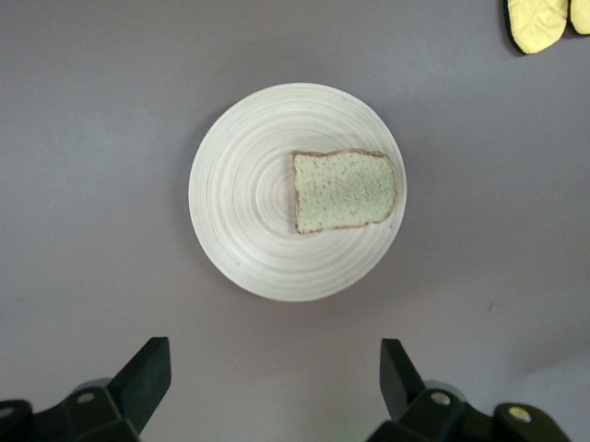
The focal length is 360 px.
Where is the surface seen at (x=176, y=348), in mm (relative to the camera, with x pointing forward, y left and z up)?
(552, 188, -192)

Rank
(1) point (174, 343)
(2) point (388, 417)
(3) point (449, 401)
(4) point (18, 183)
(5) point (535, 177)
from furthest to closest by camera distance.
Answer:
(2) point (388, 417), (5) point (535, 177), (1) point (174, 343), (4) point (18, 183), (3) point (449, 401)

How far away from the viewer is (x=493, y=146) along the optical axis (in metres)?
0.572

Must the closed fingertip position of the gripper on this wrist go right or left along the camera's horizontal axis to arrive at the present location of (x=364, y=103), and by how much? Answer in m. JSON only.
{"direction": "right", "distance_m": 0.099}

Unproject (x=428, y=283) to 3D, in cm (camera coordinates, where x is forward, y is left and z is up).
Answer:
(61.0, -22.3, -10.0)

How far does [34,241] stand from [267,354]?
0.376 metres

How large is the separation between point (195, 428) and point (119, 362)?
0.570 feet

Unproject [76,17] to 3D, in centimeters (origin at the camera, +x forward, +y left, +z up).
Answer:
(42.6, 26.7, 24.9)

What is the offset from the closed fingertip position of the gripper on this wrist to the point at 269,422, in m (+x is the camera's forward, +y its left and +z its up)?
(0.453, 0.039, -0.281)

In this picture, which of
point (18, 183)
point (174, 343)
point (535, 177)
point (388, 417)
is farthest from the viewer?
point (388, 417)

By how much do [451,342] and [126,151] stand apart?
62.2 centimetres

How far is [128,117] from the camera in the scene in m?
0.463

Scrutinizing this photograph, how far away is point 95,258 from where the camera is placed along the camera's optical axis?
19.54 inches

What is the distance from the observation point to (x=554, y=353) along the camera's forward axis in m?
0.704

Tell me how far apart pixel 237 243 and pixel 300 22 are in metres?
0.313

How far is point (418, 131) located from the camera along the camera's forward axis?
1.786 feet

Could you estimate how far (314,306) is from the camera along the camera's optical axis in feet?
1.911

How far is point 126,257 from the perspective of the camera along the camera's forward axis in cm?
50.5

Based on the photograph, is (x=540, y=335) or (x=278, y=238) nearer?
(x=278, y=238)

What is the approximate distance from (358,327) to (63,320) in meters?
0.451

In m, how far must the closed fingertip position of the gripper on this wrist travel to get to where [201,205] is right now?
0.344

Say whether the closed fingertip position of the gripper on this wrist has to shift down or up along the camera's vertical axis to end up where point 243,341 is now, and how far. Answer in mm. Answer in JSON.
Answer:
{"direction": "down", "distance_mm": 124}

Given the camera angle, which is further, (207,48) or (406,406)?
(207,48)

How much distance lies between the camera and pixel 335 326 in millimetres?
597

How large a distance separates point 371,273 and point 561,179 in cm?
37.3

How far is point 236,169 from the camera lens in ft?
1.600

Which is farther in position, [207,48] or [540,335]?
[540,335]
